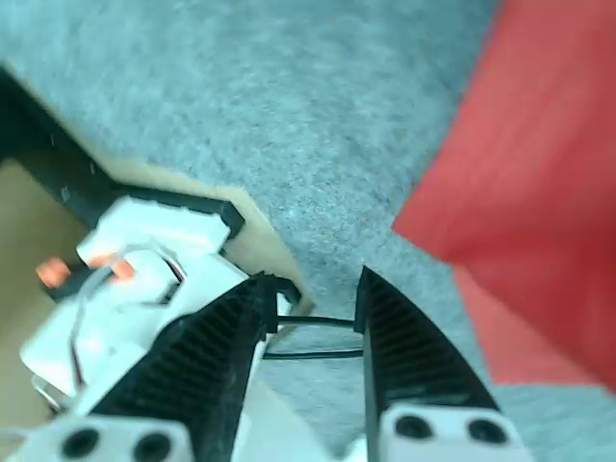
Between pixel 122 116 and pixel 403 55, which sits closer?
pixel 403 55

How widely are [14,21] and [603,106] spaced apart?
18.3cm

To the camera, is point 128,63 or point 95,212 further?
point 95,212

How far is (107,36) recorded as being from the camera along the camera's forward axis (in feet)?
0.47

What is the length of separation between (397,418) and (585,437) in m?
0.22

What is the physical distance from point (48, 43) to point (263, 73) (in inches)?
3.07

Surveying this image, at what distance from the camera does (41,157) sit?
19.1 centimetres

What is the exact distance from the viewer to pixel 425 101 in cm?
12.9

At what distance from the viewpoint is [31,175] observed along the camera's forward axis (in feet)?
0.66

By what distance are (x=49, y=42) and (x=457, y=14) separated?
0.434 feet

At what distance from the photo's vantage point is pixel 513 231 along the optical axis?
15.2cm

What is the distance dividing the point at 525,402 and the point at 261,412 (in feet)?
0.64

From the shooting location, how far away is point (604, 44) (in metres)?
0.10

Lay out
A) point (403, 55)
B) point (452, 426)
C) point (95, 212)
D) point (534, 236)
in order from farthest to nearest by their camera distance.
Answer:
1. point (95, 212)
2. point (534, 236)
3. point (403, 55)
4. point (452, 426)

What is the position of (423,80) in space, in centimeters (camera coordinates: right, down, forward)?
(3.4, -4.1, 12.5)

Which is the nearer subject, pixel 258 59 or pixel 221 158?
pixel 258 59

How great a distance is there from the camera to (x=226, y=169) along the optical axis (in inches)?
6.64

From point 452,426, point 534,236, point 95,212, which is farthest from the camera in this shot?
point 95,212

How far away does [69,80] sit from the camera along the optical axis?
0.16 meters

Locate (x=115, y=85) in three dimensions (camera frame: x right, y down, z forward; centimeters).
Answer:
(-6.6, -5.0, 15.5)

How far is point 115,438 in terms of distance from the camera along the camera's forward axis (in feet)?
0.24

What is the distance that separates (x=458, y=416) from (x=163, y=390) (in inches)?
2.22

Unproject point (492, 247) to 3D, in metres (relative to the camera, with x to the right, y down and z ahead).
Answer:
(0.069, 0.008, 0.160)
